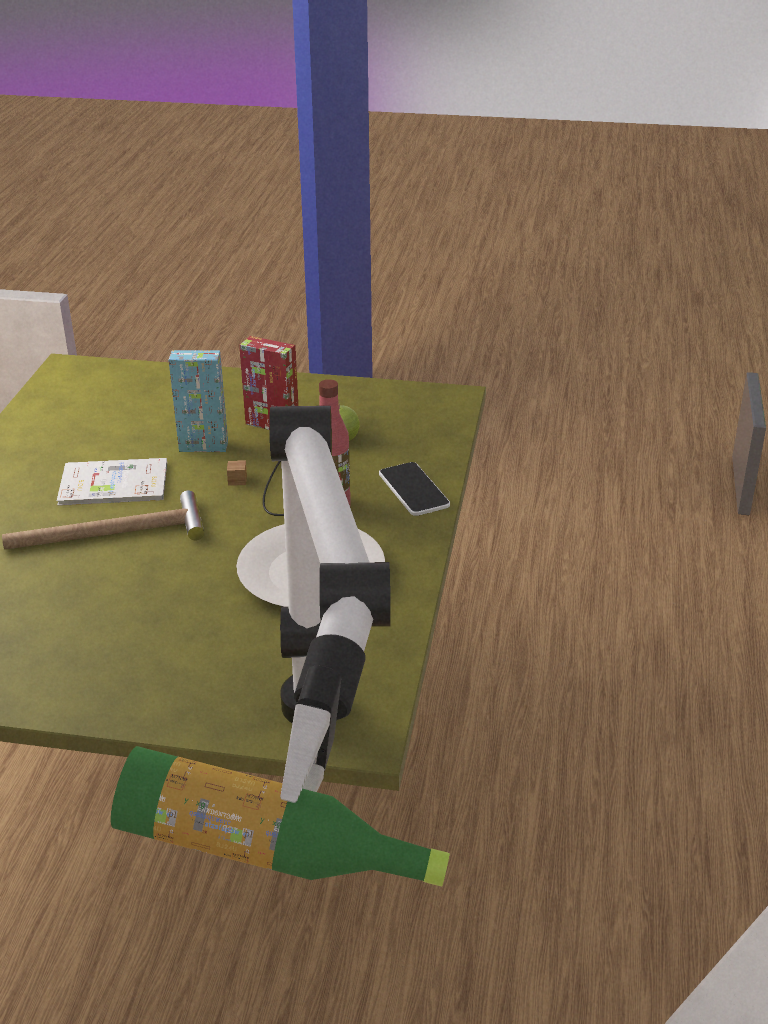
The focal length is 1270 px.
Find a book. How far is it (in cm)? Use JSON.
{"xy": [113, 481], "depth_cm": 218.9}
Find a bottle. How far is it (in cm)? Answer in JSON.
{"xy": [257, 822], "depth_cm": 111.8}
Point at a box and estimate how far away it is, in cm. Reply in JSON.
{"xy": [198, 401], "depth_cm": 222.7}
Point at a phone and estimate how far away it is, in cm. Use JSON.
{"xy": [414, 488], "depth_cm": 216.7}
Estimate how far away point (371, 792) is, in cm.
254.3
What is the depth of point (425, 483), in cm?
218.0
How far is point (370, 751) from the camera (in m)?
1.663
